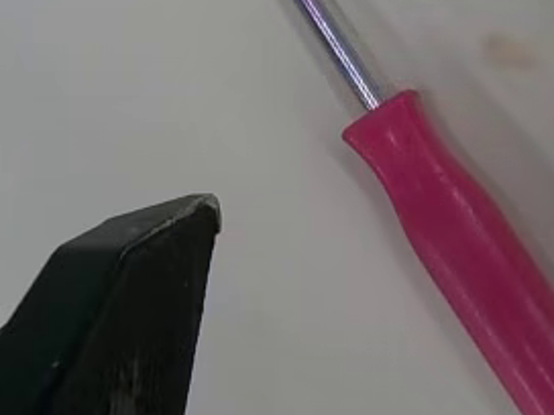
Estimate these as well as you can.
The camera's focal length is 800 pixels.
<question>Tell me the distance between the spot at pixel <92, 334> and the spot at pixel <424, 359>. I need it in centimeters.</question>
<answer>about 14.2 centimetres</answer>
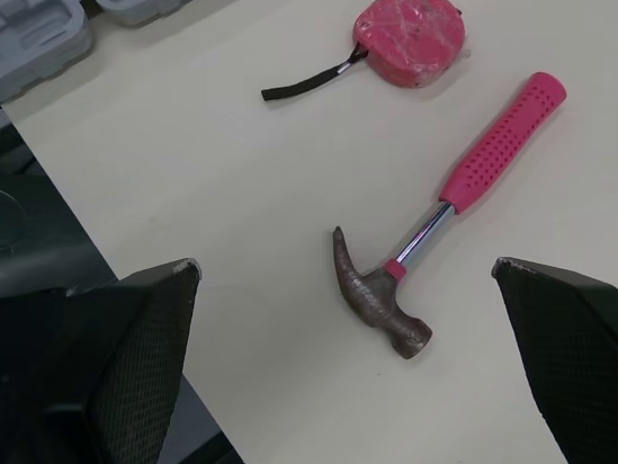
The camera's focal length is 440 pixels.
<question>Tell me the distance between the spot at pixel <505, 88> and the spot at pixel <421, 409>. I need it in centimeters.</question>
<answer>about 18.7 centimetres</answer>
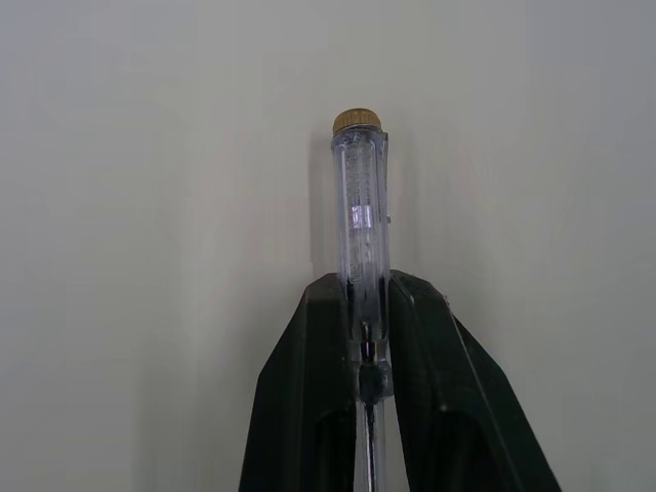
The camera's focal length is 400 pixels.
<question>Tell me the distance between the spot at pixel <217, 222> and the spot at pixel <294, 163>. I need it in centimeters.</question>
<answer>about 2.8 centimetres</answer>
